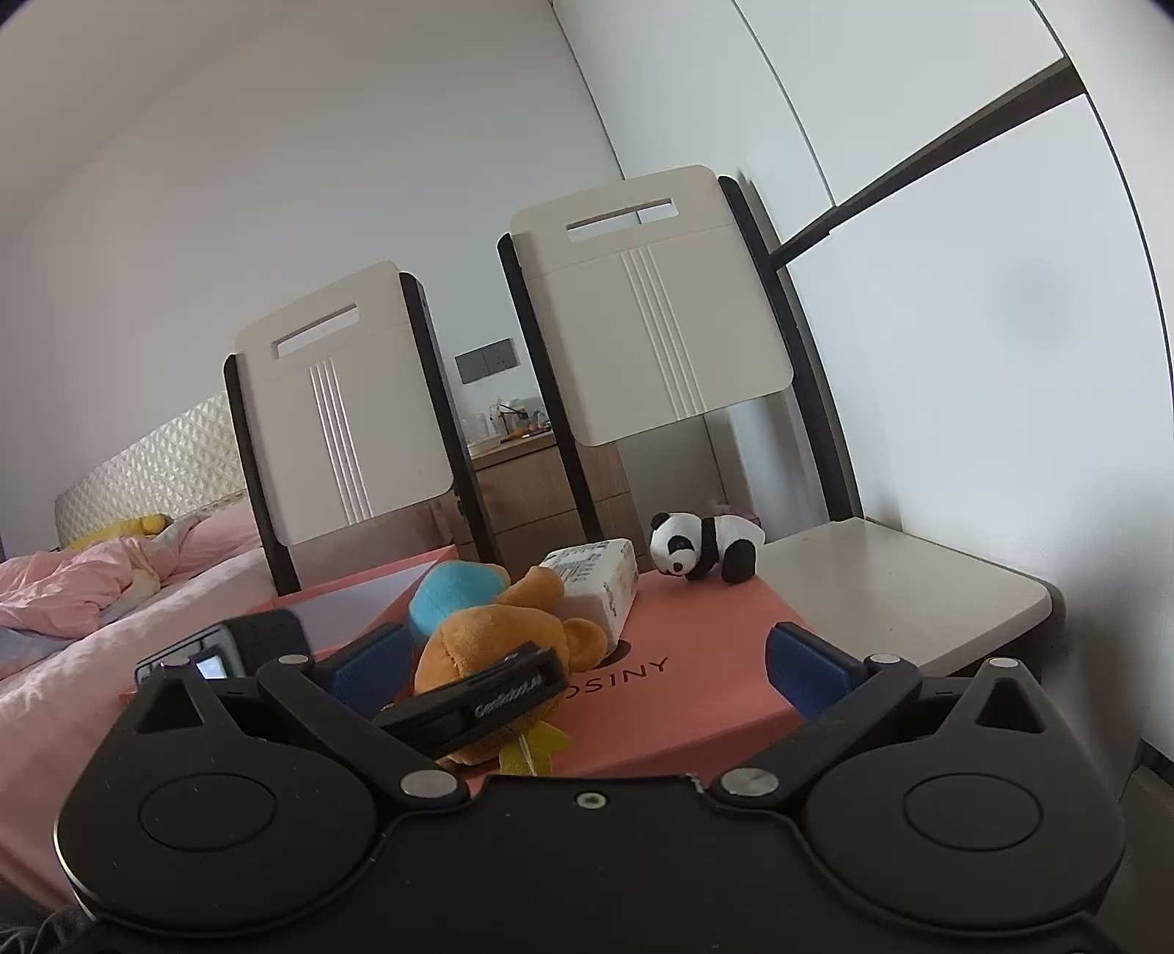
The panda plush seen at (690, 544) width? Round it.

Approx. 6 cm.

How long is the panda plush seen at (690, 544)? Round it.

Approx. 10 cm.

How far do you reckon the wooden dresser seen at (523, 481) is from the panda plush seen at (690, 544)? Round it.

Approx. 70 cm.

